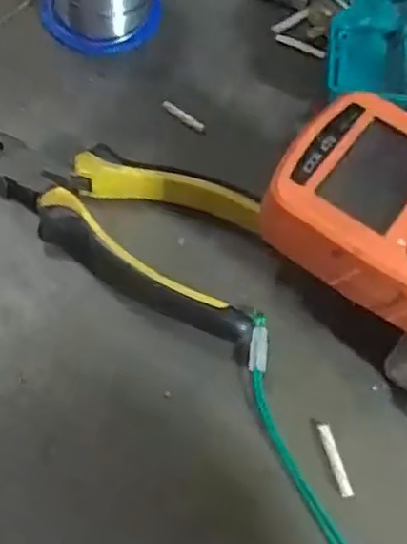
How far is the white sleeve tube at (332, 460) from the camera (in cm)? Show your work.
Edge pixels: (321, 422), (348, 497)
Physical span ≈ 3.1 cm
Span in pixels = √((348 − 321)² + (497 − 422)²) = 80 px
Focal length ≈ 620 px
Distance = focal length × physical span / span in pixels = 620 × 3.1 / 80 = 24.0 cm
